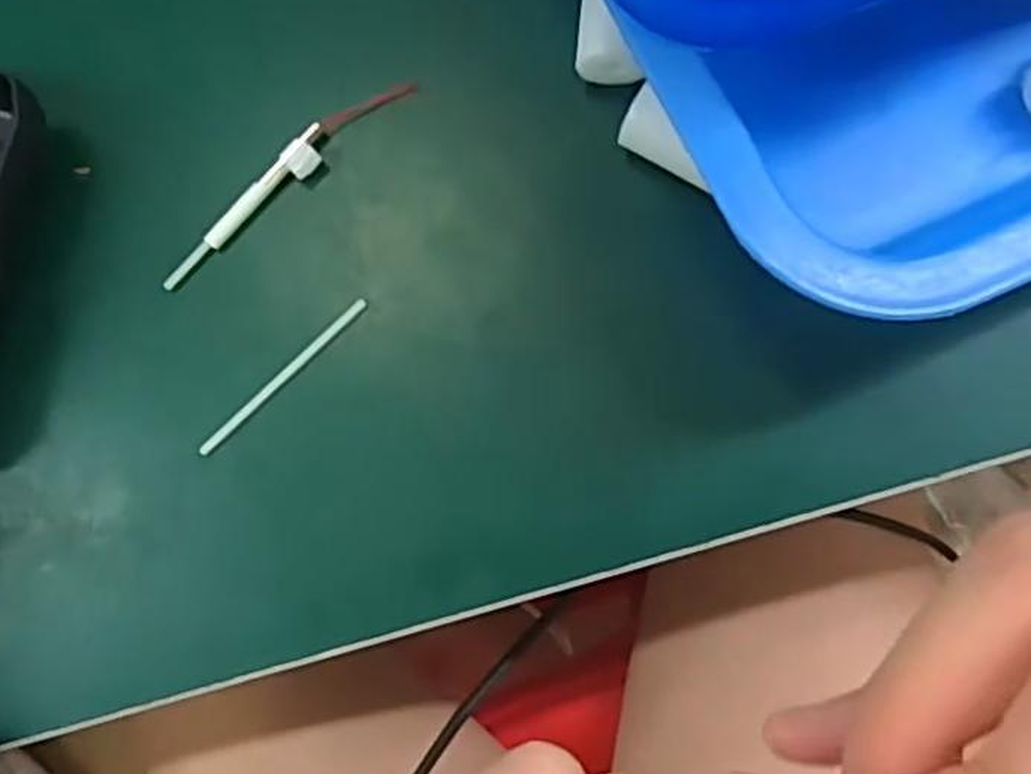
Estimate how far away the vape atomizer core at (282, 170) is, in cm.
25.9
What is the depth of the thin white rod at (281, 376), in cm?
25.5
